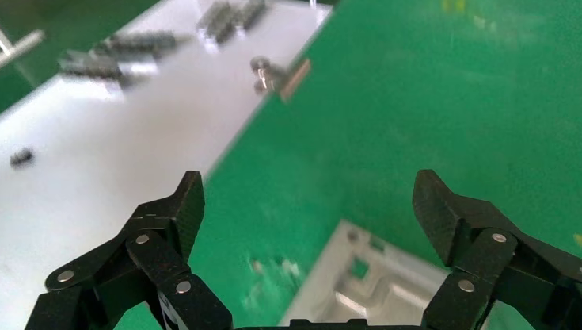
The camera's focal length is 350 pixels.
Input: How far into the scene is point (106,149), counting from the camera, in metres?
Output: The depth is 0.495m.
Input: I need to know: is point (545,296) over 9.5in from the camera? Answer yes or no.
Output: no
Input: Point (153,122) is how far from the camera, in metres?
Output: 0.525m or so.
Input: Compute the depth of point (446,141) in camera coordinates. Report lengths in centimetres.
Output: 34.3cm, roughly.
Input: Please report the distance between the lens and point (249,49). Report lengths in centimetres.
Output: I'd say 63.1cm.
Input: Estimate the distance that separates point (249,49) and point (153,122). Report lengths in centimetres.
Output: About 22.7cm.
